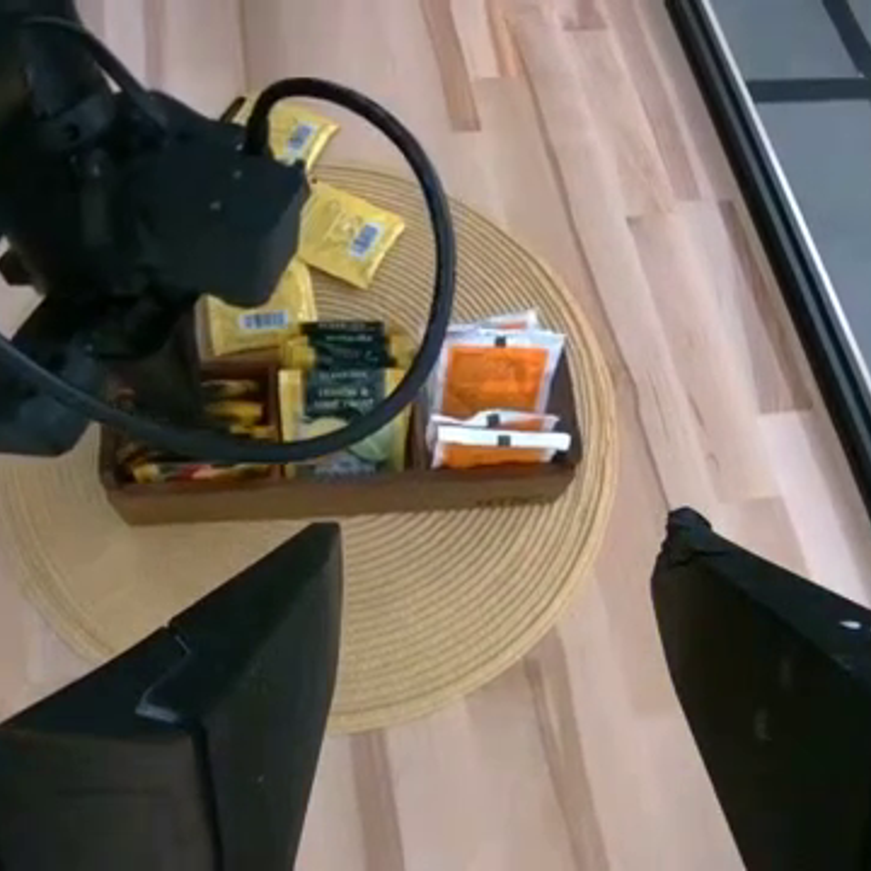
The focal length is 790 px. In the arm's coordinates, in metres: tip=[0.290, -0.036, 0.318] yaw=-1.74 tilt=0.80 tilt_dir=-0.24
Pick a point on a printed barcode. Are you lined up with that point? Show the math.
Printed barcode: pixel (371, 231)
Where the gripper would land, going straight down: (411, 740)
Error right in the image ≈ -0.032 m
Error up in the image ≈ 0.311 m
Image right, in the arm's axes = (cos(yaw), sin(yaw)) = (cos(-1.74), sin(-1.74)) = (-0.168, -0.986)
Image up, in the arm's axes = (-sin(yaw), cos(yaw)) = (0.986, -0.168)
Move = error right × image right + error up × image up = -0.032 × (-0.168, -0.986) + 0.311 × (0.986, -0.168) = (0.312, -0.021) m
Target = tip + move = (0.290, -0.036) + (0.312, -0.021) = (0.602, -0.057) m
Distance to move = √(0.312² + (-0.021)²) = 0.313 m
Lined up (within 0.02 m)? 0.313 ≥ 0.02, so no
